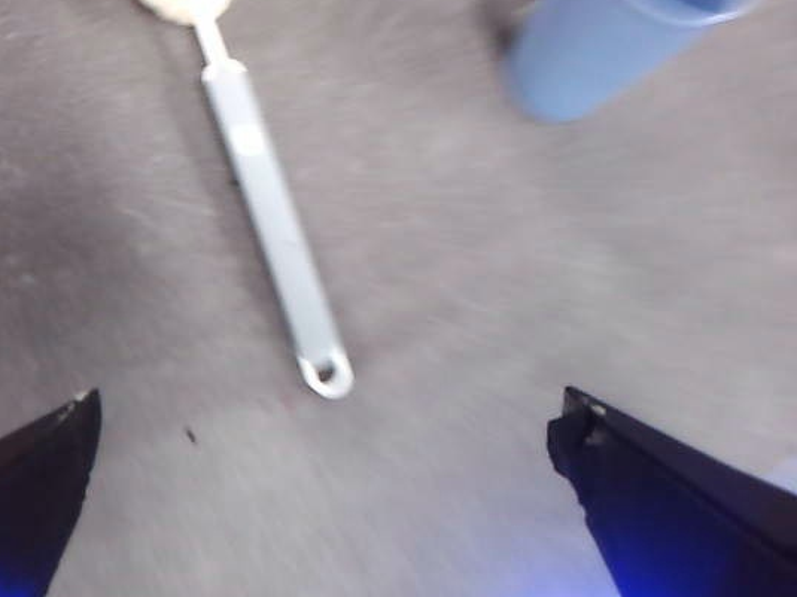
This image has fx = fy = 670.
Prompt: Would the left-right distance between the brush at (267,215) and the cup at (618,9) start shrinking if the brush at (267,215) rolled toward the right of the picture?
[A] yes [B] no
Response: A

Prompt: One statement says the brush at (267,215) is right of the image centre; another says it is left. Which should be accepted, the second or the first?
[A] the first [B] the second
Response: B

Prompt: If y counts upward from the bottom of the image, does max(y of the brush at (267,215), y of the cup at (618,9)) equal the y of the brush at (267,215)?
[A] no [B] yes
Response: A

